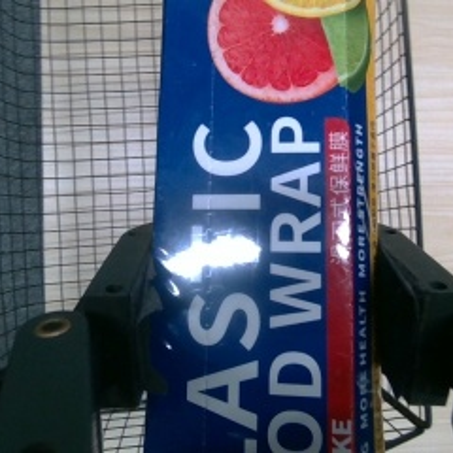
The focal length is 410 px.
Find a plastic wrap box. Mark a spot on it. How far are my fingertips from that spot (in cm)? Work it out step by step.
Where the fingertips would meet: pixel (254, 253), depth ≈ 11.4 cm
Plastic wrap box: pixel (263, 234), depth ≈ 8.3 cm
Forward = object depth - fingertip depth = 8.3 - 11.4 = -3.1 cm
Right of the fingertips ≈ -0.1 cm
Down from the fingertips ≈ -0.6 cm
Straight-line distance = √(forward² + right² + down²) = √((-3.1)² + (-0.1)² + (-0.6)²) = 3.2 cm
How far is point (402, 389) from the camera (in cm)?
7.8
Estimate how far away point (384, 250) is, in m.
0.085
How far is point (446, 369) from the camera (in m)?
0.074
